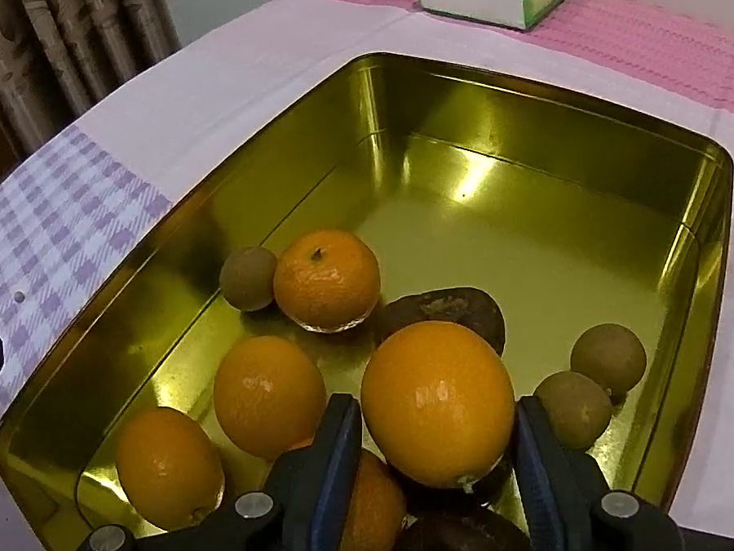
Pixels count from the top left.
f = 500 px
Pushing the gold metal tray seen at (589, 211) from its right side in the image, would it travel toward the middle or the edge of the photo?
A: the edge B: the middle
B: the middle
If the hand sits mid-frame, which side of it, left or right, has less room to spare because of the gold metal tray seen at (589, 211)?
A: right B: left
A: right
